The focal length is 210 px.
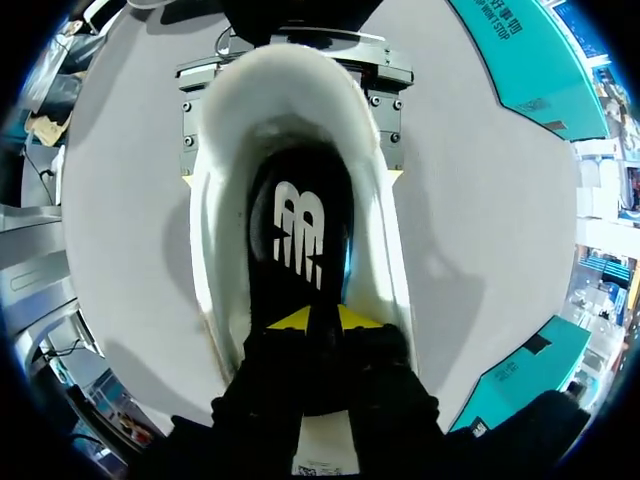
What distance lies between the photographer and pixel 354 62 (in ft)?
0.270

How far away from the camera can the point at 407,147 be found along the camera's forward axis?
15.6 centimetres

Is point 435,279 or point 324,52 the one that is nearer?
point 324,52

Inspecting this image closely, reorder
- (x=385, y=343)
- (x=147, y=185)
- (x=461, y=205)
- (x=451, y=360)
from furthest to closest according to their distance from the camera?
1. (x=451, y=360)
2. (x=461, y=205)
3. (x=147, y=185)
4. (x=385, y=343)

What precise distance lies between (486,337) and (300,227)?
11.32 inches

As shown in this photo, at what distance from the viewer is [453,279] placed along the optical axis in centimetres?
17.6

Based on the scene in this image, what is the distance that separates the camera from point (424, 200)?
0.534ft

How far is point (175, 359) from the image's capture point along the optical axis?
0.157 metres

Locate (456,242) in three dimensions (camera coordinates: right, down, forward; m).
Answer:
(0.124, 0.011, 0.171)

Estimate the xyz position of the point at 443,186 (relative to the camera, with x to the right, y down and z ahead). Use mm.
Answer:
(105, -39, 163)

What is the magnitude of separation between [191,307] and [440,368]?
0.284 meters

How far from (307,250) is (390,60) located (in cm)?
11.1

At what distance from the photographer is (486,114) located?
0.160 meters

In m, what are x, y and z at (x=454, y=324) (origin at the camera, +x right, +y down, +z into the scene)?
(0.142, 0.103, 0.184)

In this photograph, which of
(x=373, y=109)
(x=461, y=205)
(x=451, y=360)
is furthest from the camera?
(x=451, y=360)

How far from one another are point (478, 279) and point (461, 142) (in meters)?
0.143

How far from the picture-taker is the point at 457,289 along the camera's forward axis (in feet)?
0.584

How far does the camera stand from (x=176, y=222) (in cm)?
14.4

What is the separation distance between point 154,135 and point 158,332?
19.5 centimetres

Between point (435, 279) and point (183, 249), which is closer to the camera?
point (183, 249)

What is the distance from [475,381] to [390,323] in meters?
0.325

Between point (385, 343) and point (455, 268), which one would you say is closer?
point (385, 343)

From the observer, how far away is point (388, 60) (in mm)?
82
